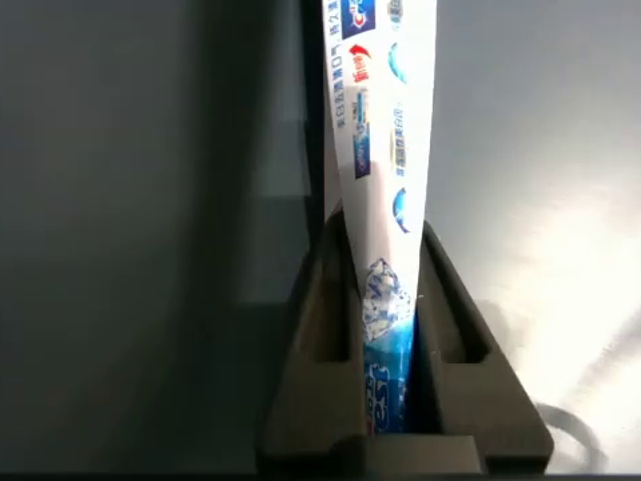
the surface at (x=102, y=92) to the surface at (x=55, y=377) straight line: 9.6 centimetres
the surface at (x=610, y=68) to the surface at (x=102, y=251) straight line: 17.7 centimetres
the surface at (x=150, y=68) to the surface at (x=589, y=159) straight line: 15.0 centimetres
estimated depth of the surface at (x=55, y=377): 14.8 centimetres
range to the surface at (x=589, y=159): 14.0 centimetres
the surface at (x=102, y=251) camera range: 14.9 centimetres
